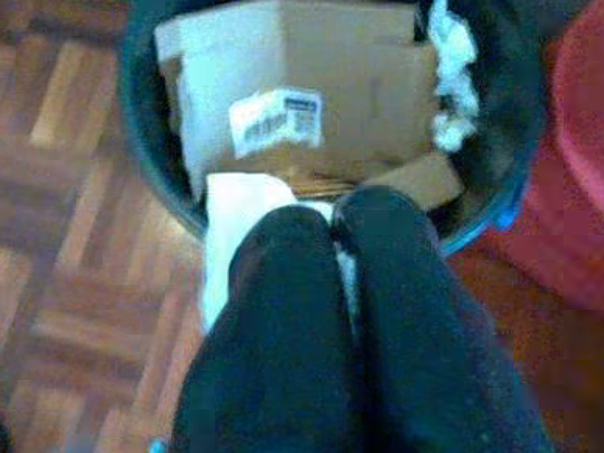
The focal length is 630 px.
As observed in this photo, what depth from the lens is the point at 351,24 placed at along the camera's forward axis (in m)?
0.492

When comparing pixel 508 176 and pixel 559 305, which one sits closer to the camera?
pixel 508 176

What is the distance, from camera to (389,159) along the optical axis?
1.762ft

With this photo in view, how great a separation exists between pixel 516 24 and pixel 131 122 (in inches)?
10.72

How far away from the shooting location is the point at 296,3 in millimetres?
493

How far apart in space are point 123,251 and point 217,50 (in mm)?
287

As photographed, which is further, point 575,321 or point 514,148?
point 575,321

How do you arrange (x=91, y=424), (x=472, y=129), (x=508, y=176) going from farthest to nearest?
(x=91, y=424), (x=472, y=129), (x=508, y=176)

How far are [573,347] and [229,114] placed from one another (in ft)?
1.500

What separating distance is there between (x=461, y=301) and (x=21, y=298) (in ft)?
2.255

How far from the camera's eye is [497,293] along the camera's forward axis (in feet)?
2.283

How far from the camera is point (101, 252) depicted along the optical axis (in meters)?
0.686

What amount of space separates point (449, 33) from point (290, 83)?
13.9 centimetres

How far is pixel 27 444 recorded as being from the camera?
2.179 feet

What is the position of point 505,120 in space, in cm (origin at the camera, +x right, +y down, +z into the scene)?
(14.6, -7.6, 44.7)

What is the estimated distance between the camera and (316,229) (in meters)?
0.082

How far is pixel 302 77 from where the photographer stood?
52.7cm

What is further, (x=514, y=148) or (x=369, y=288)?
(x=514, y=148)

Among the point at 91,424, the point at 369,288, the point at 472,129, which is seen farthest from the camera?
the point at 91,424

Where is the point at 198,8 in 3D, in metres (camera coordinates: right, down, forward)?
(-0.079, -0.166, 0.470)

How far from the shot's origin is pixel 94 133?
698 millimetres

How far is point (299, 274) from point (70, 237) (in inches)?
26.20

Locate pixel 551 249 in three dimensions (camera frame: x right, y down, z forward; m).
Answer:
(0.225, 0.021, 0.564)
